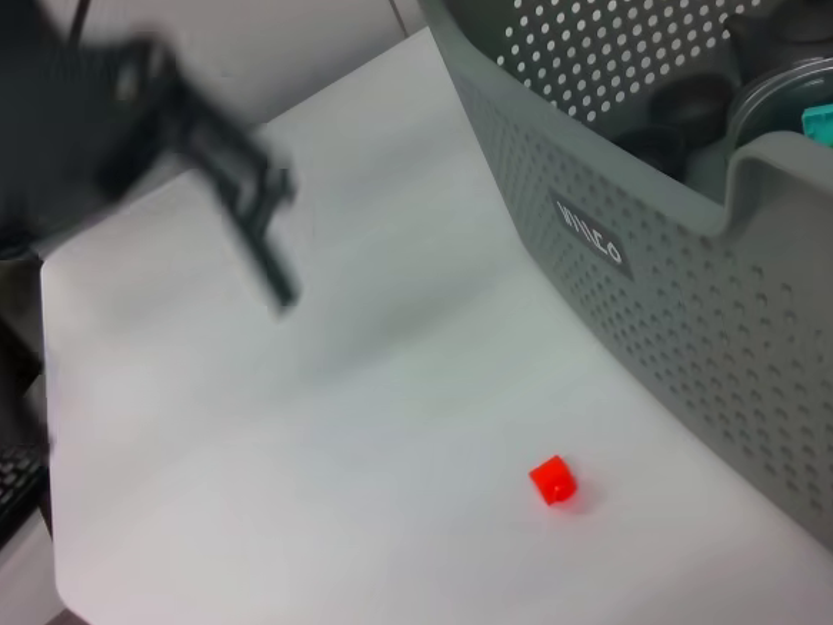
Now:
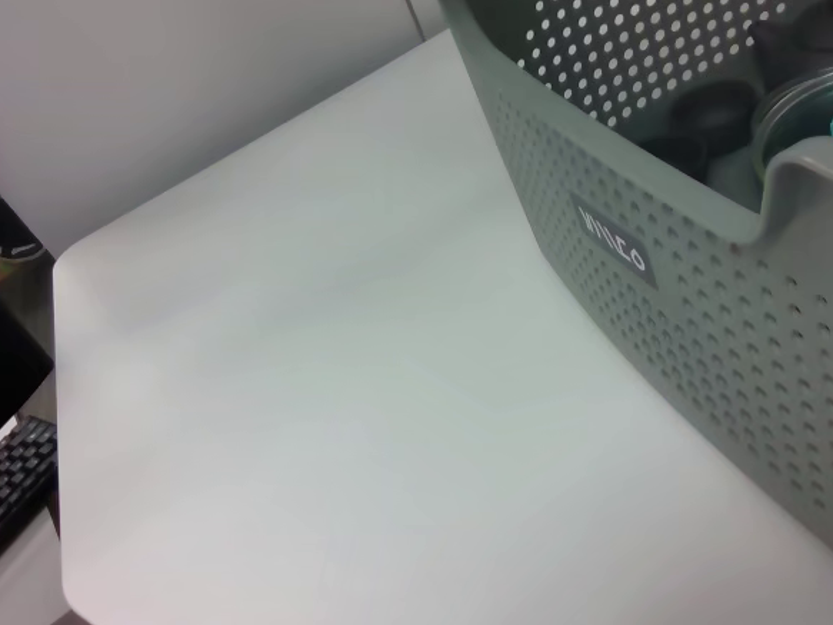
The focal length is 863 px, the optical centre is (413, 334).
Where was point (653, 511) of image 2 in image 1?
[635, 498]
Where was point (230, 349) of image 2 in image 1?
[218, 347]
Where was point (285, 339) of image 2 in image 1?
[272, 337]
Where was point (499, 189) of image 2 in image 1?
[482, 184]
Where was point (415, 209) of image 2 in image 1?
[399, 205]
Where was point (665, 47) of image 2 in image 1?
[642, 42]
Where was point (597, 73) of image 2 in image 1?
[576, 68]
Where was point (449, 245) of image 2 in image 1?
[433, 240]
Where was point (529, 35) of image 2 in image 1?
[508, 31]
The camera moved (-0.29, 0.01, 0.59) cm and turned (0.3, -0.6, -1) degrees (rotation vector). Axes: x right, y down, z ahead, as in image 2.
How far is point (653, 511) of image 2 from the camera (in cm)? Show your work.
Same point in image 1: (635, 498)
Lens distortion: small
Without the rotation = (635, 498) rotated by (-0.3, 0.6, 1) degrees = (642, 507)
Parallax in x = 642 - 653 = -11 px
Pixels from centre = 642 - 413 = 229 px
Depth = (focal length × move right - pixels from centre × move ahead) / parallax = (863 × (-0.29) - 229 × 0.59) / (-11) = (-250.27 - 135.11) / (-11) = -385.38 / (-11) = 35.0 cm
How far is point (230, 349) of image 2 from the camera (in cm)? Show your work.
Same point in image 1: (218, 347)
Lens distortion: small
Without the rotation = (218, 347) rotated by (-0.3, 0.6, 1) degrees = (227, 348)
Parallax in x = 227 - 230 = -3 px, too small to triangulate
Estimated depth ≈ 55.0 cm
